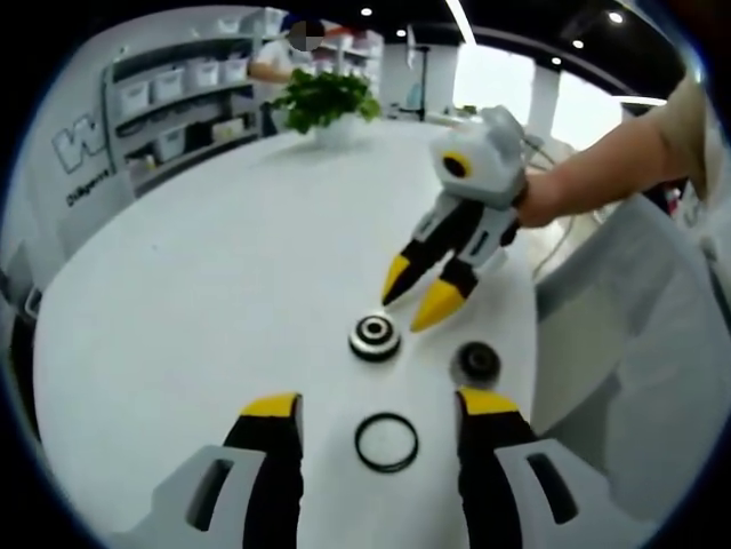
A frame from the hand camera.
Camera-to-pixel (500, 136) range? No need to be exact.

It's 141 millimeters away.

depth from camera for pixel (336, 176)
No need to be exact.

Estimated at 514 millimeters.

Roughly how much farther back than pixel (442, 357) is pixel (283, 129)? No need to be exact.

Roughly 900 millimeters.

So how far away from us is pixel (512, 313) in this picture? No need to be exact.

235 millimeters or so.

